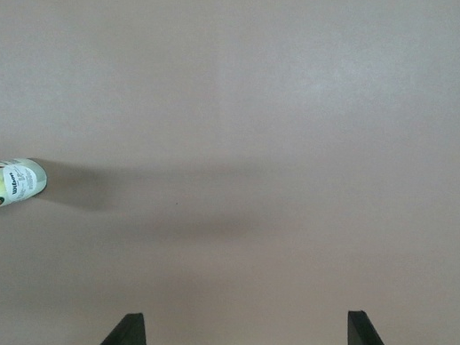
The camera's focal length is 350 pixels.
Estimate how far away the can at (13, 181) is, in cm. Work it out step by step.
Real size ≈ 7.0 cm
Edge pixels: (11, 160), (16, 201)
Size in pixels = sqrt((16 - 11)^2 + (201 - 160)^2) = 41 px
Depth = focal length * real size / size in pixels = 350 * 7.0 / 41 = 59.8 cm
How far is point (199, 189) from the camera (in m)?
0.634
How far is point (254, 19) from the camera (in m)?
0.565
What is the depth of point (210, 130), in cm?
60.9
